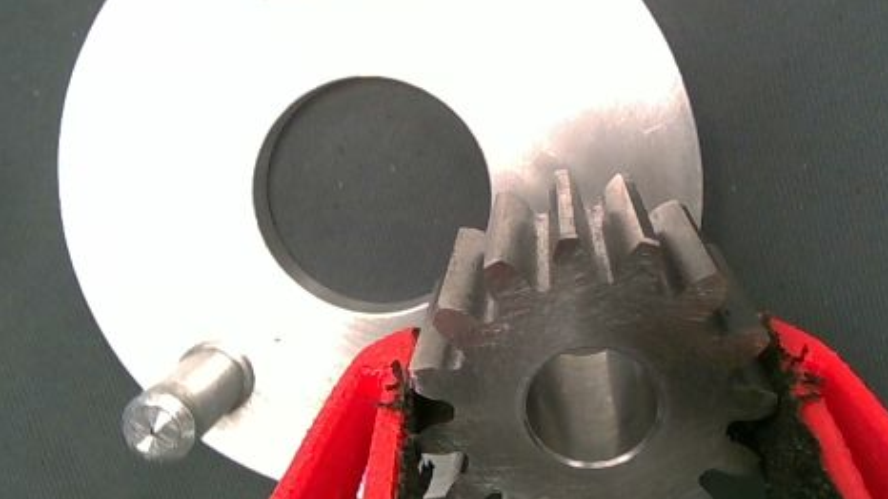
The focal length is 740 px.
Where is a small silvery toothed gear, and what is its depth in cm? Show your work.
Location: (584, 345)
Edge pixels: (429, 314), (754, 419)
Size in the image = sqrt((754 - 429)^2 + (419 - 314)^2) = 342 px
Physical size ≈ 3.8 cm
Distance from the camera = focal length * physical size / size in the image = 740 * 3.8 / 342 = 8.2 cm
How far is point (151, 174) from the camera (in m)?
0.154
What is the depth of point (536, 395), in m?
0.088
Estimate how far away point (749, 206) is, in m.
0.153
